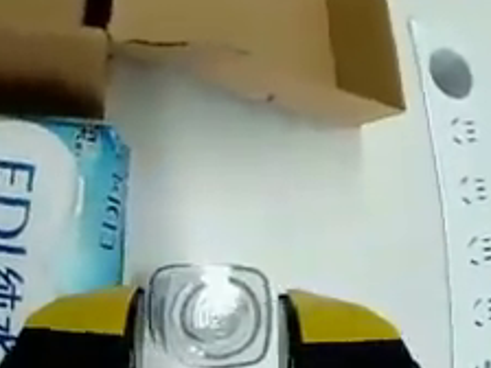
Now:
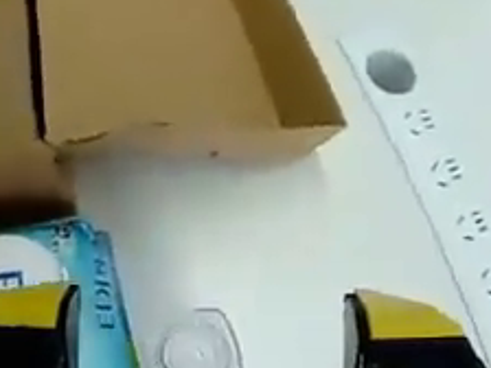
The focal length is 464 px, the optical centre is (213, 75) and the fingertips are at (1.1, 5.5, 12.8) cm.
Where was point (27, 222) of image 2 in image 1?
[51, 113]
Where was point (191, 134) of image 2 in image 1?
[254, 71]
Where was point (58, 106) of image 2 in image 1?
[134, 0]
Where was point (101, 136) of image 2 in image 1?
[176, 45]
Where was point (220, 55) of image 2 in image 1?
[294, 0]
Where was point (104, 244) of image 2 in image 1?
[124, 158]
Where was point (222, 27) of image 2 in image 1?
out of view
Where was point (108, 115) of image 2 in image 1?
[180, 25]
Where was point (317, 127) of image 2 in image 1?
[374, 102]
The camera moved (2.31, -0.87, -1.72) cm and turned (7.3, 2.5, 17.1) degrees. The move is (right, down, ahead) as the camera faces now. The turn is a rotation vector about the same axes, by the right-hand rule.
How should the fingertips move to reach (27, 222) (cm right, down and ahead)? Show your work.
In image 1: (51, 113)
Lens distortion: too large to triangulate
Estimated depth ≈ 23.4 cm
Right of the camera ≈ -10.3 cm
Down from the camera ≈ 8.1 cm
Offset = (right, down, depth) - fingertips = (-10.3, 8.1, 23.4) - (1.1, 5.5, 12.8) = (-11.4, 2.6, 10.6) cm
Would closing now pinch that exact spot? no
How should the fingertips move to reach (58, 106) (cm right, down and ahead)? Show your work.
In image 1: (134, 0)
Lens distortion: too large to triangulate
Estimated depth ≈ 19.3 cm
Right of the camera ≈ -6.7 cm
Down from the camera ≈ 1.3 cm
Offset = (right, down, depth) - fingertips = (-6.7, 1.3, 19.3) - (1.1, 5.5, 12.8) = (-7.8, -4.2, 6.5) cm
Would closing now pinch that exact spot? no
